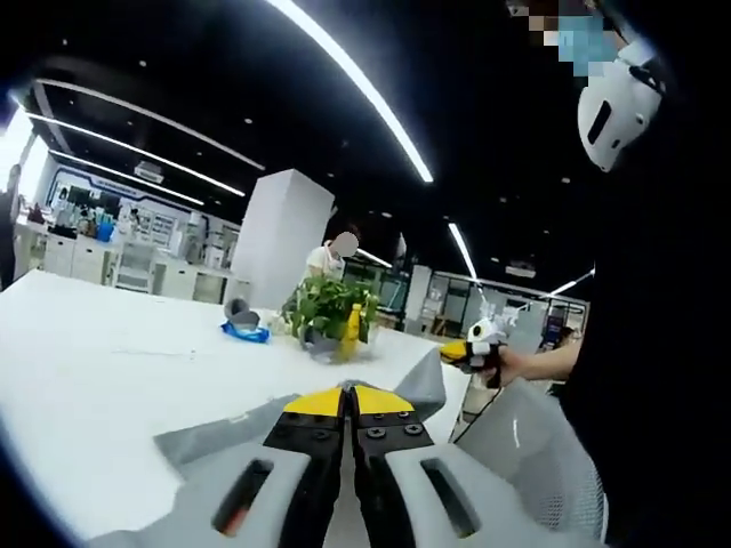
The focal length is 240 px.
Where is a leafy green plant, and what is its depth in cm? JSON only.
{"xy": [321, 303], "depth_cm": 87.9}
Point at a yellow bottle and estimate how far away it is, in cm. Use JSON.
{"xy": [348, 341], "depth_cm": 84.7}
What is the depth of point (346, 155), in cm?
310.8
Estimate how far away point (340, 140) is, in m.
2.795
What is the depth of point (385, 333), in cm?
165.8
